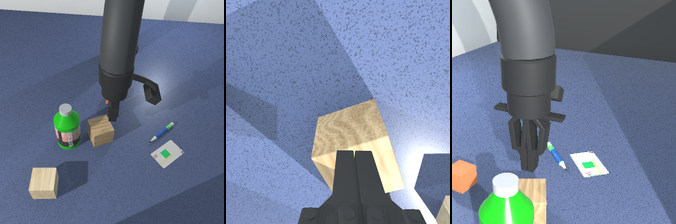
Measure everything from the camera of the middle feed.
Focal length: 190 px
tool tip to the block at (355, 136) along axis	3 cm.
